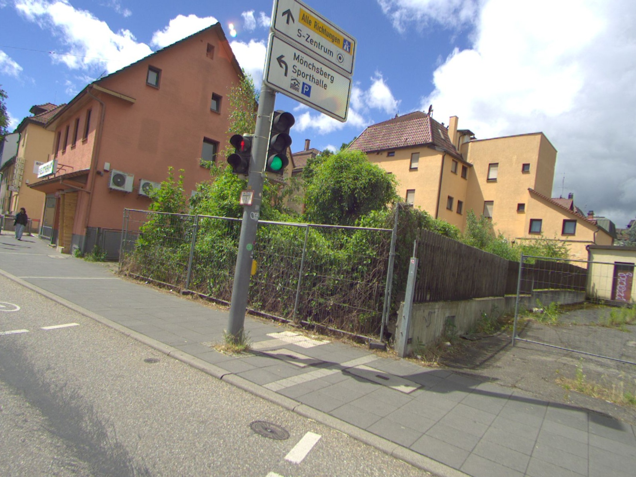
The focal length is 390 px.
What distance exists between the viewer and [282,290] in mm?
7894

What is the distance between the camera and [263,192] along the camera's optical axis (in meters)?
5.50

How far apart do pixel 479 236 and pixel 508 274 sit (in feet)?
32.5

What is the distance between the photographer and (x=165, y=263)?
33.9ft

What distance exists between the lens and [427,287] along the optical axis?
22.1 ft

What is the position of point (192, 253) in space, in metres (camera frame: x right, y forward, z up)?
(-3.11, 9.57, -0.36)

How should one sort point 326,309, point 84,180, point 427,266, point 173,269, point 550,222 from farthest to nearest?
point 550,222 → point 84,180 → point 173,269 → point 326,309 → point 427,266

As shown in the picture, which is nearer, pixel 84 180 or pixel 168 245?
pixel 168 245

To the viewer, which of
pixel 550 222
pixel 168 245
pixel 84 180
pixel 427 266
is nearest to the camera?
pixel 427 266

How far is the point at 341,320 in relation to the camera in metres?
7.14

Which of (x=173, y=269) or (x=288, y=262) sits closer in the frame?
(x=288, y=262)

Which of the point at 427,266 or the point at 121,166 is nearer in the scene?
the point at 427,266

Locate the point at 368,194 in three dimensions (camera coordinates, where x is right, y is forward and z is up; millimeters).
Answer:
(1534, 12027, 1288)

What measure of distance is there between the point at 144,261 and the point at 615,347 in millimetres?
12801

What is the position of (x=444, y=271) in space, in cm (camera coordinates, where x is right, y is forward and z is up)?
(237, 746, -61)

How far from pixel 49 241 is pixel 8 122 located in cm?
3131

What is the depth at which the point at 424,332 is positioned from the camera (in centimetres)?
688

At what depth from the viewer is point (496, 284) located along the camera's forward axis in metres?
11.8

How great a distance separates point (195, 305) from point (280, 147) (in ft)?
15.0

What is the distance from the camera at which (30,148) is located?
30.8m

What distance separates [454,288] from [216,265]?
17.7 ft

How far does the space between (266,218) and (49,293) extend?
4797mm

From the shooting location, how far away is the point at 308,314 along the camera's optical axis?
7608 mm
